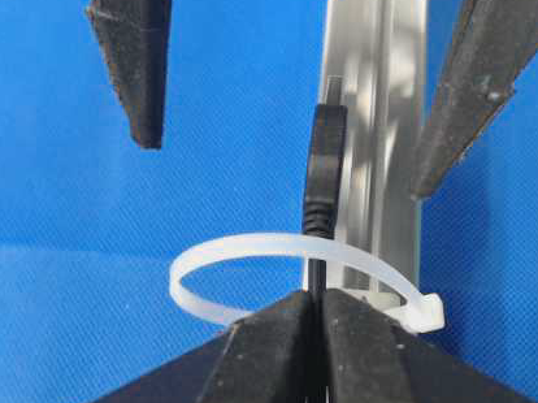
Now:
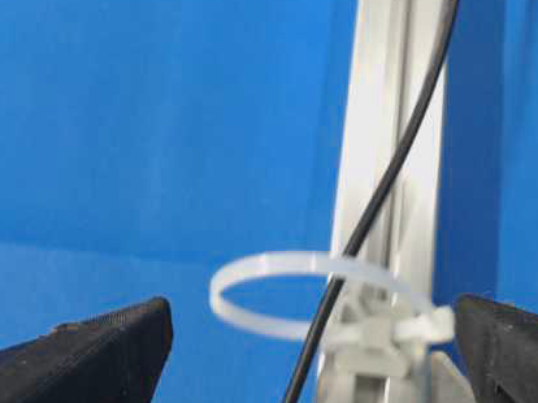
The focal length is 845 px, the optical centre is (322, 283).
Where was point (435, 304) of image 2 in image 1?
[423, 291]
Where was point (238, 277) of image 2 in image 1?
[197, 264]
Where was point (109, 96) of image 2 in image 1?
[64, 82]
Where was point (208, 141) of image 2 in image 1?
[172, 126]
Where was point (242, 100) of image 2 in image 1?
[207, 81]
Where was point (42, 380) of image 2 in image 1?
on the gripper
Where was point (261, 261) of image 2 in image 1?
[222, 244]
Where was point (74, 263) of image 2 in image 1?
[29, 262]
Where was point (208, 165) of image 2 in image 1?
[173, 152]
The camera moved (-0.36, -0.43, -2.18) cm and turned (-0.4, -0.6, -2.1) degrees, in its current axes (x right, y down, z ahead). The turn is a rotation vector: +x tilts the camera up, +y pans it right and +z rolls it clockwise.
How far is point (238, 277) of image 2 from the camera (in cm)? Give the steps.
Match in image 1: (197, 264)
Lens distortion: small
Corrected for the turn = (197, 264) rotated by (0.4, 0.6, 2.1) degrees = (207, 254)
Shift in x = 207 - 238 = -31 px
Pixels from centre = 207 - 322 = -115 px
Depth = (focal length * move right - pixels from centre * move ahead) / shift = (845 * (-0.36) - (-115) * (-2.18)) / (-31) = (-304.2 - 250.7) / (-31) = -554.9 / (-31) = 17.9 cm
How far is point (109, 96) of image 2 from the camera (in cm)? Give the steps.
Match in image 1: (64, 82)
Lens distortion: small
Corrected for the turn = (64, 82) rotated by (0.4, 0.6, 2.1) degrees = (81, 67)
Shift in y = 67 - 96 = -29 px
Pixels from centre = 67 - 283 = -216 px
Depth = (focal length * move down - pixels from centre * move ahead) / shift = (845 * (-0.43) - (-216) * (-2.18)) / (-29) = (-363.35 - 470.88) / (-29) = -834.23 / (-29) = 28.8 cm
